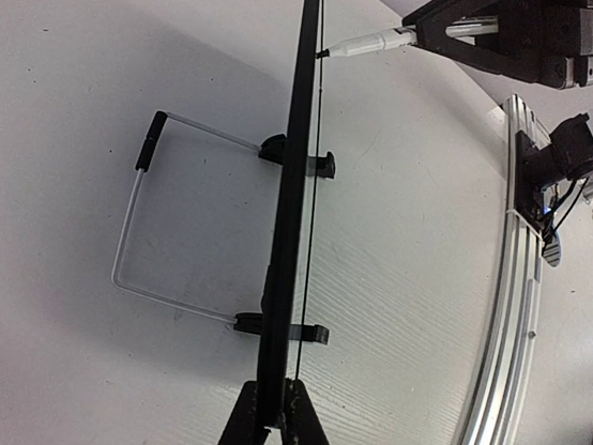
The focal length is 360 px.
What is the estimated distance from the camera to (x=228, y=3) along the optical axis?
391 millimetres

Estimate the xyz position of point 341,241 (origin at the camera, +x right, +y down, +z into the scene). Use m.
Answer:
(0.043, 0.018, 0.340)

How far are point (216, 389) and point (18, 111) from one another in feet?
0.94

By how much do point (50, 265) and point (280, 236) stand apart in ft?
0.75

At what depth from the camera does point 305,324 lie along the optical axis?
29.8cm

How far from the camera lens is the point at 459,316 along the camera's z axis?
0.38 meters

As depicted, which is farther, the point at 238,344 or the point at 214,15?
the point at 214,15

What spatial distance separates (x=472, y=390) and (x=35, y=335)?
1.385ft

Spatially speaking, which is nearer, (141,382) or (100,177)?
(141,382)

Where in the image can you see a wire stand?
(146, 235)

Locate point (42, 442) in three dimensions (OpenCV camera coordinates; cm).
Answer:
(-17.3, 15.6, 17.8)

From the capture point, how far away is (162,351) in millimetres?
240

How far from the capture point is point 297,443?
0.07m

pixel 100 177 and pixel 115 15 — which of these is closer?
pixel 100 177

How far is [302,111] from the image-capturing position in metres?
0.09

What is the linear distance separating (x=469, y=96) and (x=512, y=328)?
0.39 meters

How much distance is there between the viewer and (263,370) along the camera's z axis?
2.83 inches

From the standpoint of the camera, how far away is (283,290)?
7.5cm
